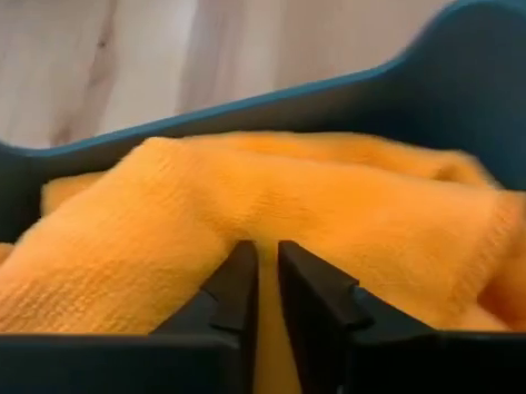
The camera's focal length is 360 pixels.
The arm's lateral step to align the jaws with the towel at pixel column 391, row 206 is 3.6 centimeters to the right.
